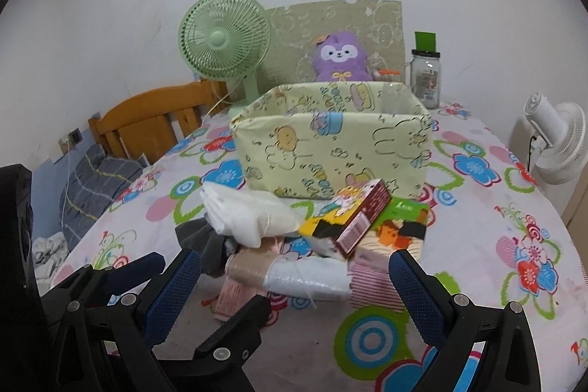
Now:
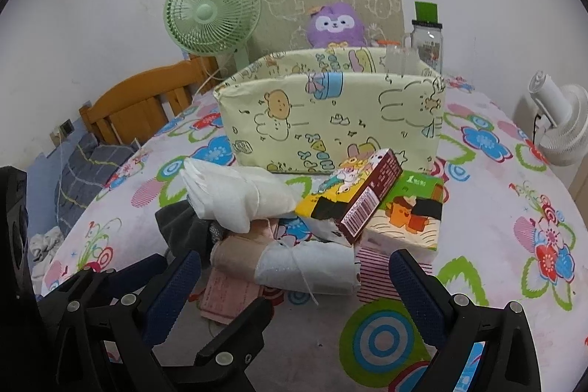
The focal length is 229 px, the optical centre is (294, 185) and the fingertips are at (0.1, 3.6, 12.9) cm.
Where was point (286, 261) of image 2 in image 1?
[290, 272]
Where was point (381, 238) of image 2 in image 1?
[371, 254]
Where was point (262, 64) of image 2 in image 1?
[271, 96]
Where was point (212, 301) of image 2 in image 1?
[225, 305]
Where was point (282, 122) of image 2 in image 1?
[289, 153]
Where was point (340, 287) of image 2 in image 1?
[335, 295]
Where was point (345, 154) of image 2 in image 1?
[343, 182]
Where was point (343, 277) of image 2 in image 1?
[338, 286]
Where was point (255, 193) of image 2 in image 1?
[265, 214]
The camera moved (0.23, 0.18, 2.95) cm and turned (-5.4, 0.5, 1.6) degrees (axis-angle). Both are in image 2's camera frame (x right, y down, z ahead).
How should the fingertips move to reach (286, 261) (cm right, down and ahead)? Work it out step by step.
Match in image 1: (290, 272)
Lens distortion: too large to triangulate
Estimated depth ≈ 13.0 cm
Right of the camera ≈ -0.5 cm
Down from the camera ≈ 4.5 cm
From the fingertips = (right, down, depth) - fingertips = (-0.5, 4.5, 13.0) - (0.1, 3.6, 12.9) = (-0.6, 0.9, 0.1) cm
Between the fingers? yes
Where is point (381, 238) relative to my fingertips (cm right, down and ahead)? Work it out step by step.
Match in image 1: (371, 254)
Lens distortion: small
Without the rotation = (371, 254) rotated by (5.4, -0.5, -1.6) degrees = (369, 229)
Parallax in x = 369 - 381 = -12 px
Pixels from centre = 369 - 294 = 75 px
Depth = (focal length · move right - pixels from centre · move ahead) / parallax = (229 · 0.23 - 75 · 2.95) / (-12) = (52.67 - 221.25) / (-12) = -168.58 / (-12) = 14.0 cm
Right of the camera ≈ 5.7 cm
Down from the camera ≈ 3.4 cm
From the fingertips = (right, down, depth) - fingertips = (5.7, 3.4, 14.0) - (0.1, 3.6, 12.9) = (5.6, -0.2, 1.1) cm
Between the fingers? no
